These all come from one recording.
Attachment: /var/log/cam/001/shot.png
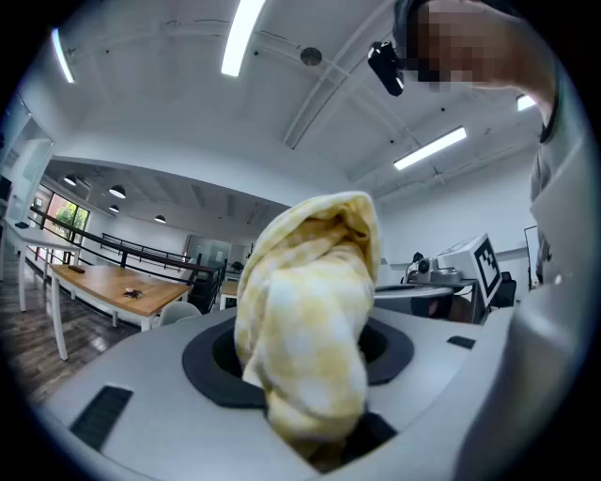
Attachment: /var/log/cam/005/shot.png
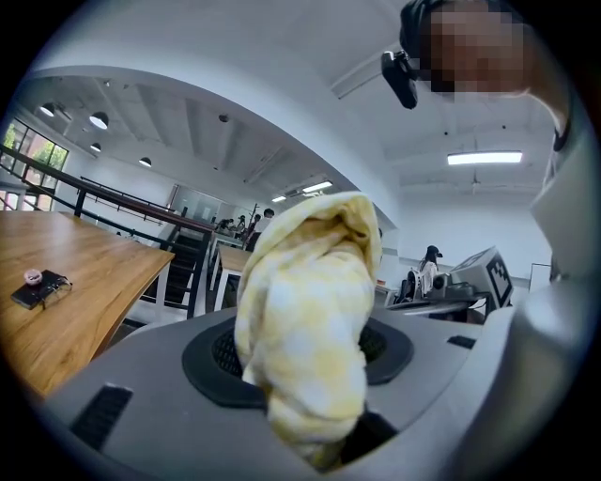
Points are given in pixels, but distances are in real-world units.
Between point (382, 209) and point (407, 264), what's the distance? about 5.0 feet
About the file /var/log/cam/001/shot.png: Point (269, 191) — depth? about 7.1 feet
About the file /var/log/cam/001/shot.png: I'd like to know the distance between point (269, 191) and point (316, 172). about 3.8 feet
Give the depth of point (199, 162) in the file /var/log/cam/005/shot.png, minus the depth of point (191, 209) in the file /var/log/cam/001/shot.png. -3.3 feet
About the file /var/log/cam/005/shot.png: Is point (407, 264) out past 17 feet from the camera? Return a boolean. false
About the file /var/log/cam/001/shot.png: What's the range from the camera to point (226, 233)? about 22.1 feet
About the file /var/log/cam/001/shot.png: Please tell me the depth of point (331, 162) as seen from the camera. about 9.6 feet
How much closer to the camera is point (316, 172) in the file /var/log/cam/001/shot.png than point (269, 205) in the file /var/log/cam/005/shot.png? 13.5 feet
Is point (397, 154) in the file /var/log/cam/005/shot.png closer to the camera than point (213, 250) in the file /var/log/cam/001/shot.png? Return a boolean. true
